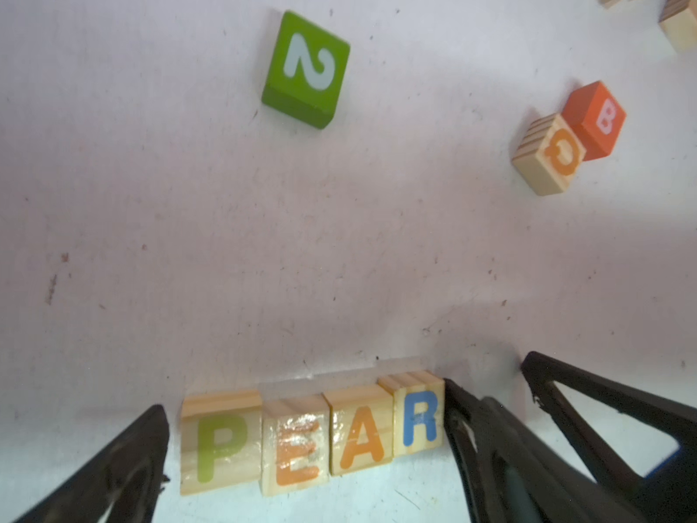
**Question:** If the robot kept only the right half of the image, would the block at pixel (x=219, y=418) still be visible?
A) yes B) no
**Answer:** B

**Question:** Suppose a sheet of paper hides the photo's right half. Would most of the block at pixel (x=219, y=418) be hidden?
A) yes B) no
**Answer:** B

